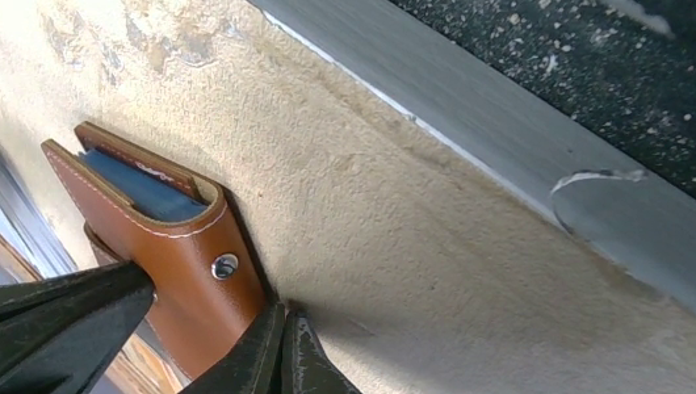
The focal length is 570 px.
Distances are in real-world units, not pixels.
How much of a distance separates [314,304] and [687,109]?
0.089m

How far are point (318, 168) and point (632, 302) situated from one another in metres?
0.053

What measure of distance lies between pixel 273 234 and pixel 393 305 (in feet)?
0.108

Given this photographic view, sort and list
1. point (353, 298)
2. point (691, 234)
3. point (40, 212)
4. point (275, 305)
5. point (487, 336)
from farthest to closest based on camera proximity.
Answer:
1. point (40, 212)
2. point (275, 305)
3. point (353, 298)
4. point (487, 336)
5. point (691, 234)

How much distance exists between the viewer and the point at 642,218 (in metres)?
0.074

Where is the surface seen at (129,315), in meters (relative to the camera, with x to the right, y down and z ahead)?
(-0.067, 0.036, 0.168)

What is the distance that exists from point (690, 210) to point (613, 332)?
0.019 m

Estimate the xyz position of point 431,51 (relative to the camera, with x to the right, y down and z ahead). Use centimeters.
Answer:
(1.2, -2.1, 8.6)

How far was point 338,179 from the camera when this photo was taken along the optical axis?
0.098m

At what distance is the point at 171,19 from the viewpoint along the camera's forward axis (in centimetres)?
10.2

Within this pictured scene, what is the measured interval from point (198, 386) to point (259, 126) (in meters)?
0.047

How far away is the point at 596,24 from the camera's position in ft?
0.241

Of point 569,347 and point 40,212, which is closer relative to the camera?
point 569,347

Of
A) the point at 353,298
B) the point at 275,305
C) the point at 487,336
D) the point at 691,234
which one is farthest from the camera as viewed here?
the point at 275,305

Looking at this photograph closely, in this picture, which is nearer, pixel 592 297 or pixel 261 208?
pixel 592 297

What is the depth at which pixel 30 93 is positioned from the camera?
7.25 inches

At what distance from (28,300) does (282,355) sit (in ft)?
0.293

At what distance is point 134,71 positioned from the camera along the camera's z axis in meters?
0.124

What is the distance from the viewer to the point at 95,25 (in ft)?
0.404

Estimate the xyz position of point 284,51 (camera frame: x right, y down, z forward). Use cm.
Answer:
(-1.0, -2.2, 8.7)

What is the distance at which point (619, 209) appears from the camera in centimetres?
7.4

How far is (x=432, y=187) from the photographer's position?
8.4 cm

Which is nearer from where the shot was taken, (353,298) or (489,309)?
(489,309)
